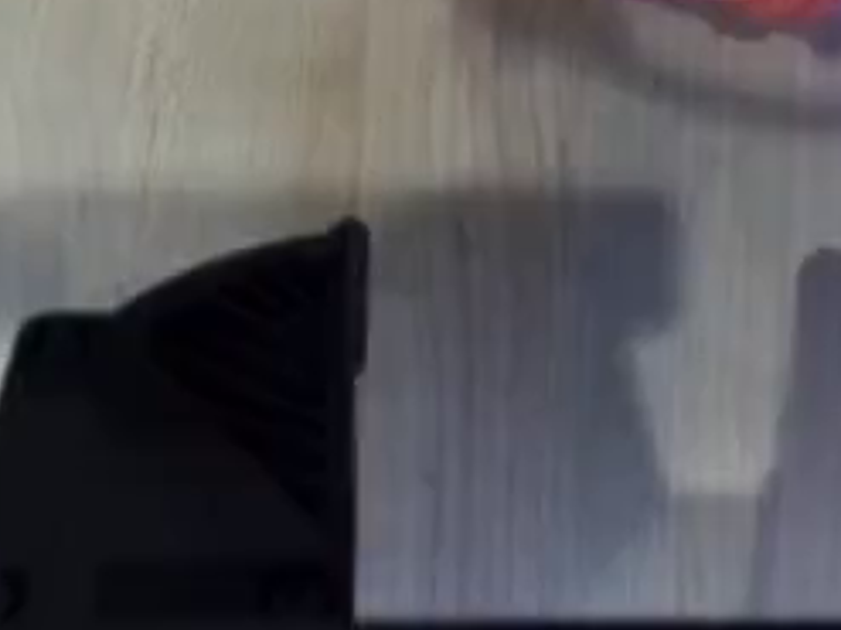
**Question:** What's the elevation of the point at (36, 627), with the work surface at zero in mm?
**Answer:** ~145 millimetres

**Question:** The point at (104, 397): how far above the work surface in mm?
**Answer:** ~125 millimetres

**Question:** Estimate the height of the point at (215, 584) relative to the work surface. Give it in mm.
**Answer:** ~143 millimetres

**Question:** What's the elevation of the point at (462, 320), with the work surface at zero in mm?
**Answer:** ~0 millimetres

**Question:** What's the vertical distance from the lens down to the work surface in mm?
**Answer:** ~250 millimetres

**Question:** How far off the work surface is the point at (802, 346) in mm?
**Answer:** ~0 millimetres

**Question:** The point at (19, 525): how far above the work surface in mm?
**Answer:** ~136 millimetres

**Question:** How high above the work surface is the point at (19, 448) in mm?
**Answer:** ~129 millimetres

